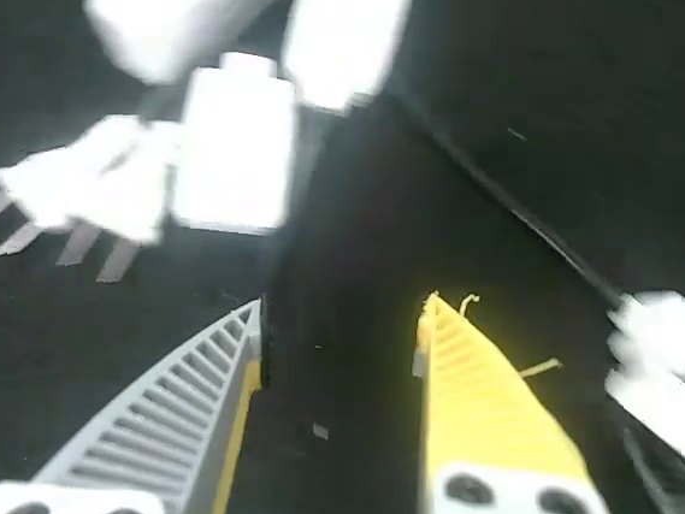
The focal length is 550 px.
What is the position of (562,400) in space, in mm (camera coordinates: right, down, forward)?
(80, 52, 206)

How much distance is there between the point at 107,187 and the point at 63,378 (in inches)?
2.45

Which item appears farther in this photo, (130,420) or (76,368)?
(76,368)

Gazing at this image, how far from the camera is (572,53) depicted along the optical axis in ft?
0.751

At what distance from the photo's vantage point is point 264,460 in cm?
18.2

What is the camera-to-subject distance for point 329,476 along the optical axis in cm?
18.6

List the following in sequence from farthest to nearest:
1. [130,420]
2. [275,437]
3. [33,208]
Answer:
[275,437], [33,208], [130,420]

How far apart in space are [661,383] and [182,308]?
0.160 meters

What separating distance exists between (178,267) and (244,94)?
0.062m

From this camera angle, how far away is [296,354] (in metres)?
0.189

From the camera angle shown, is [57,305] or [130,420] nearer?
[130,420]

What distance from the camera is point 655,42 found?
238 millimetres

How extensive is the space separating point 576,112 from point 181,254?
0.165 m

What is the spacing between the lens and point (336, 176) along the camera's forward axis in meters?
0.201

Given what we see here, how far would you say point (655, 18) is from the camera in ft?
0.788

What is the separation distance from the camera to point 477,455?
83 mm

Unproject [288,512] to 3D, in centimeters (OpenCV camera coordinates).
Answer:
(-1.8, 8.3, 18.2)

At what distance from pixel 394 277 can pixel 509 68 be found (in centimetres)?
9.9

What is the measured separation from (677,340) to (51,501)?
0.188 metres

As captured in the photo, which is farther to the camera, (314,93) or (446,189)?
(446,189)

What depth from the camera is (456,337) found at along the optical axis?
4.49 inches

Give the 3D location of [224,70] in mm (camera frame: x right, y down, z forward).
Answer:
(-39, -61, 177)

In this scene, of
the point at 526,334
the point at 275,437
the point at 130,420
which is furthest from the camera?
the point at 526,334
